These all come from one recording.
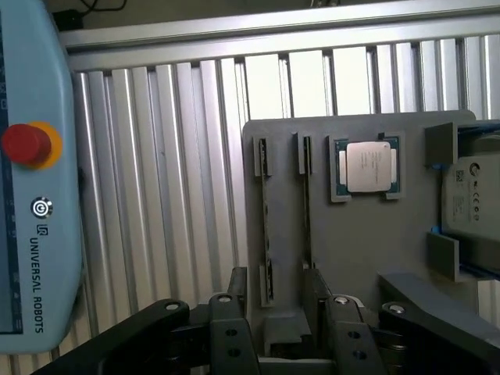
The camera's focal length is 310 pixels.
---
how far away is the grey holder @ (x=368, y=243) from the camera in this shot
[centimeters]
Close to 27.7 cm.
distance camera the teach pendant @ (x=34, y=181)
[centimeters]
I'd estimate 24.2 cm.
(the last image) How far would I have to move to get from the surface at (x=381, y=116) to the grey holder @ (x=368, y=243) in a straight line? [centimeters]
Around 11.4 cm.
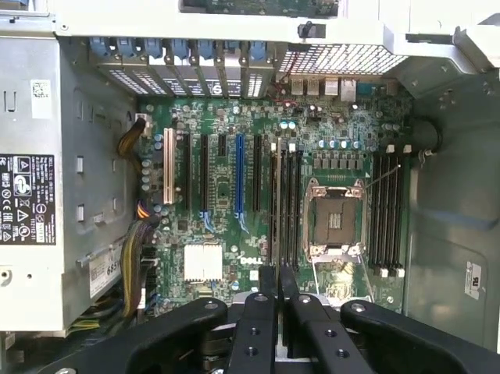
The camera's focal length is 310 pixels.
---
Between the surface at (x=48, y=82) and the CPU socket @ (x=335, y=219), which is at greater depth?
I think the CPU socket @ (x=335, y=219).
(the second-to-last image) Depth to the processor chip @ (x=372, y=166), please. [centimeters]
About 25.9 cm from the camera.
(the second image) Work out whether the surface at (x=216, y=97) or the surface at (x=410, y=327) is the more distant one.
The surface at (x=216, y=97), it's more distant.
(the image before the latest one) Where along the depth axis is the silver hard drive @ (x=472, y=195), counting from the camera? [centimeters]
Depth: 23.1 cm.
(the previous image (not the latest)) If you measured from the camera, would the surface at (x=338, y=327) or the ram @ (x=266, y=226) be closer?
The surface at (x=338, y=327), I think.
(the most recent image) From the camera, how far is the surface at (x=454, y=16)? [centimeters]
The surface at (x=454, y=16) sits about 38.4 cm away.
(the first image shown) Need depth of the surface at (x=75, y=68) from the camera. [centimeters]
Looks like 28.0 cm.
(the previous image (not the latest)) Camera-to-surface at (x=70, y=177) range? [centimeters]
Estimated at 24.5 cm.
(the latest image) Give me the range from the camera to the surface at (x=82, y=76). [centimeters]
23.9 cm.
